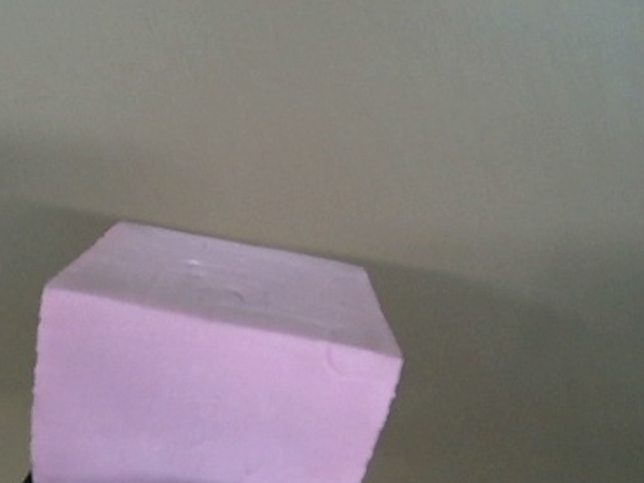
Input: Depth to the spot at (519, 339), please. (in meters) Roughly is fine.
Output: The depth is 0.26 meters.
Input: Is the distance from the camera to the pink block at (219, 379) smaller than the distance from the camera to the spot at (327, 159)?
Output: yes
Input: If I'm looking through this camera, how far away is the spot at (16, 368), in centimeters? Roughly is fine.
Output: 26 centimeters from the camera.
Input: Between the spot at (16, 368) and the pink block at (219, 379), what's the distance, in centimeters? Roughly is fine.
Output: I'd say 17 centimeters.
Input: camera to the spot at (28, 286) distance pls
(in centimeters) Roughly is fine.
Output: The depth is 25 centimeters.
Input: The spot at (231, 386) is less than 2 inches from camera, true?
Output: no
